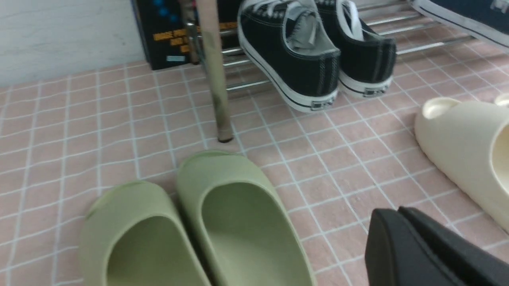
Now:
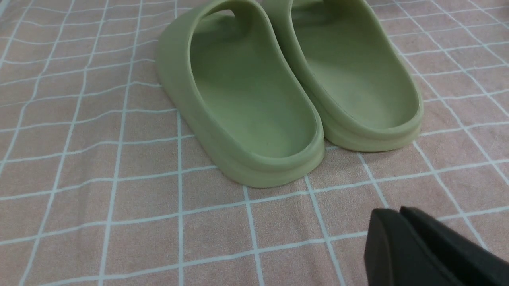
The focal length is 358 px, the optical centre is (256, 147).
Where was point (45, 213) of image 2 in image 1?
out of view
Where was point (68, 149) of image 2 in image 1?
out of view
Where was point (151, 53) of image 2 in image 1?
[75, 234]
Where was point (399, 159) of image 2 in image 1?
out of view
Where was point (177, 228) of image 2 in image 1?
out of view
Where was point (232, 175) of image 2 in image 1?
out of view
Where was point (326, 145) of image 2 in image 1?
out of view
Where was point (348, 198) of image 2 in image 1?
out of view
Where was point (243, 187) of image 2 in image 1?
out of view
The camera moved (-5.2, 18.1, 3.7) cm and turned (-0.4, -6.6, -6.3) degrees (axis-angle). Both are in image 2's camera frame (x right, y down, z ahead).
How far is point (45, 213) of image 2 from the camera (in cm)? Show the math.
Match in image 1: out of view, so can't triangulate
Estimated depth ≈ 26.2 cm
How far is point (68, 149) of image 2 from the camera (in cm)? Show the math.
Match in image 1: out of view, so can't triangulate
Estimated depth ≈ 30.5 cm
